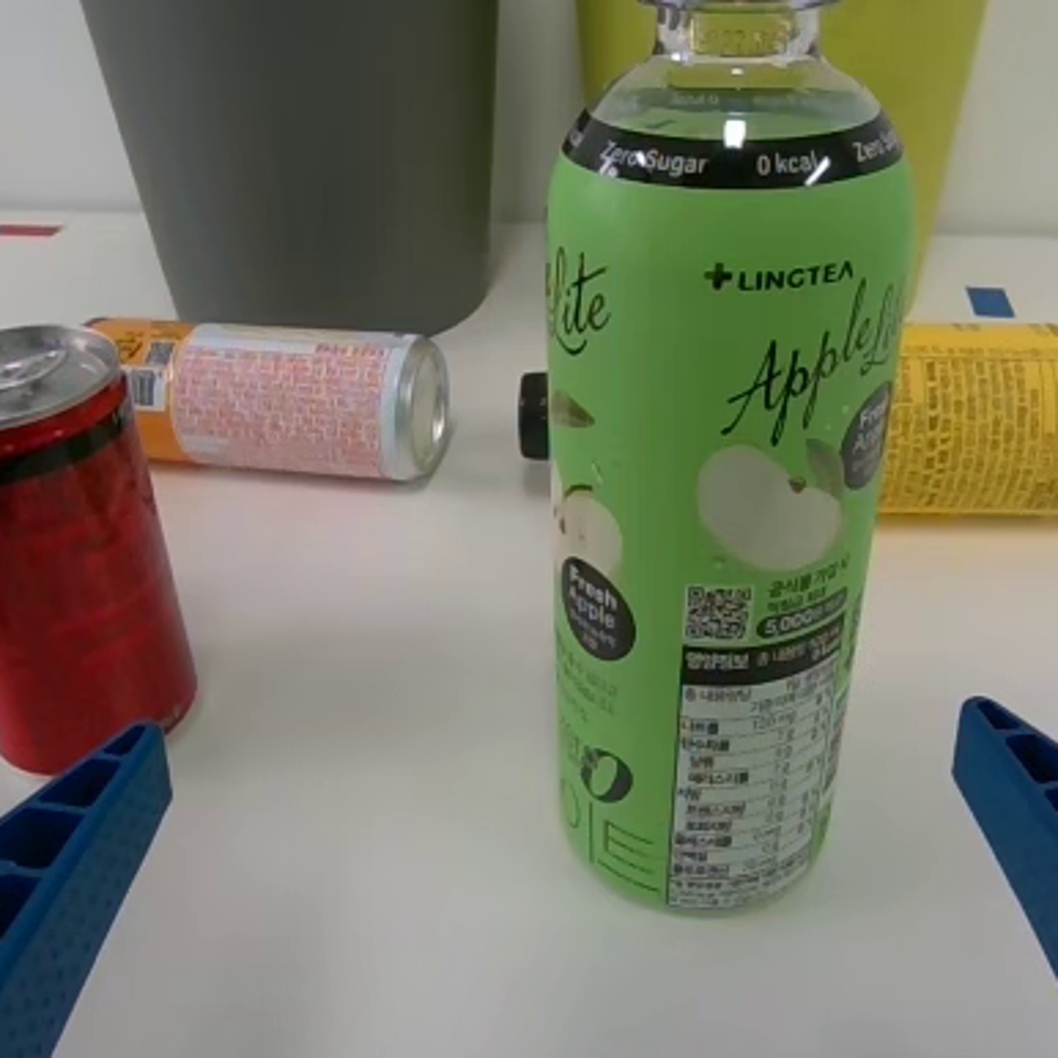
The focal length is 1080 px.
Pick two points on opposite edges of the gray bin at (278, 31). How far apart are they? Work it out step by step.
True size ≈ 16.6 cm
Edge pixels: (94, 51), (494, 61)
Size in pixels = √((494 - 94)² + (61 - 51)²) = 400 px
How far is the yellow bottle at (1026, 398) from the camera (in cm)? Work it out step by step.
True size ≈ 6.3 cm
Edge pixels: (1026, 324), (1026, 519)
Size in pixels = 519 - 324 = 195 px
Distance = focal length × true size / size in pixels = 1080 × 6.3 / 195 = 34.9 cm
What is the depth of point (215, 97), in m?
0.420
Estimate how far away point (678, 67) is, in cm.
16.5
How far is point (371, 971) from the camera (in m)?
0.226
